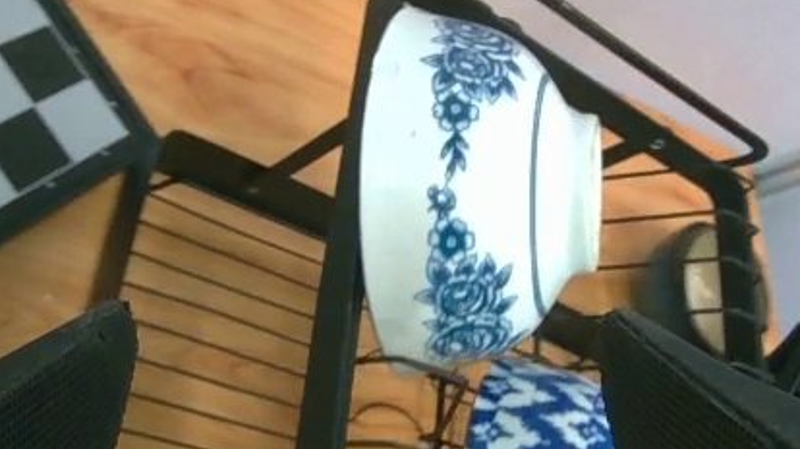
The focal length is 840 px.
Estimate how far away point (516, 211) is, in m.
0.222
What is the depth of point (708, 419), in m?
0.099
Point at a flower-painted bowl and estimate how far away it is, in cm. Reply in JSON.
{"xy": [480, 196], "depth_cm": 21.8}
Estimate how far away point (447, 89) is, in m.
0.224
